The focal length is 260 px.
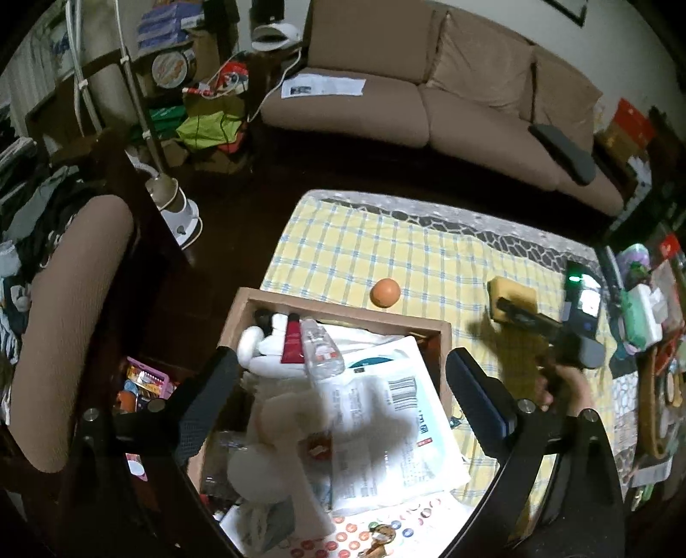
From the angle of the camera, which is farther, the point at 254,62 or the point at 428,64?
the point at 428,64

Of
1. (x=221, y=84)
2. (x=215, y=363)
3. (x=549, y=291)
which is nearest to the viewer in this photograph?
(x=215, y=363)

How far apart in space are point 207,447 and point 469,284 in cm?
41.6

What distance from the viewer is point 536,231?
49.4 centimetres

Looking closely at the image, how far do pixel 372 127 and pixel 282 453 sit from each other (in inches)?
35.17

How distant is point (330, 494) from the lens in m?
0.164

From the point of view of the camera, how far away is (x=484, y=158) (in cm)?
78.6

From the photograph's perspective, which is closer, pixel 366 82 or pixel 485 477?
pixel 485 477

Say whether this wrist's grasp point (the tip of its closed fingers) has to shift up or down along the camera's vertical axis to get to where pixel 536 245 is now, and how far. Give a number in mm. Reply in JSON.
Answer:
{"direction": "up", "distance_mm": 106}

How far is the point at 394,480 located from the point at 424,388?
3.61 inches

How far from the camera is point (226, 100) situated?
0.807 m

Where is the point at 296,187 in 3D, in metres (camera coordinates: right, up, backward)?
(-0.185, 0.374, -1.052)

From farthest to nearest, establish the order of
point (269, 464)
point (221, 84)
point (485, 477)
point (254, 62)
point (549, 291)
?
point (221, 84), point (254, 62), point (549, 291), point (485, 477), point (269, 464)

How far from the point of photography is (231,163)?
3.447 feet

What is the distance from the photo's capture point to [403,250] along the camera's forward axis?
419mm

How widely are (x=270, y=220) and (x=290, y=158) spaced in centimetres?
27.2

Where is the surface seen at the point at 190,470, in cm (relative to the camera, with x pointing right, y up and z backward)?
(-13.7, -17.6, -16.4)

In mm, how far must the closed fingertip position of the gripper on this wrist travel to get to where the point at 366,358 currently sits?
128

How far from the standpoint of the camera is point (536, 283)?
409 millimetres

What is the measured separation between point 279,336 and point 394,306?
0.559 ft

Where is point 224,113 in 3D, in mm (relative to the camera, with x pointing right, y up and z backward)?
(-472, 666, -852)

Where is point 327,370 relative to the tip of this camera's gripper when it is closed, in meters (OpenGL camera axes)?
(-0.011, -0.050, -0.101)

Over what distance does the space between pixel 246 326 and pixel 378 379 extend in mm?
145

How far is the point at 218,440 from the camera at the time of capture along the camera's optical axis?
204 mm

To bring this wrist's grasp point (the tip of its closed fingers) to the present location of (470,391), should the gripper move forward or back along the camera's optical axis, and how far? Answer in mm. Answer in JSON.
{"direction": "back", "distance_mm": 48}

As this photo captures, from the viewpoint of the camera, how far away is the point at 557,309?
1.256ft

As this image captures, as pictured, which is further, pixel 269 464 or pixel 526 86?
pixel 526 86
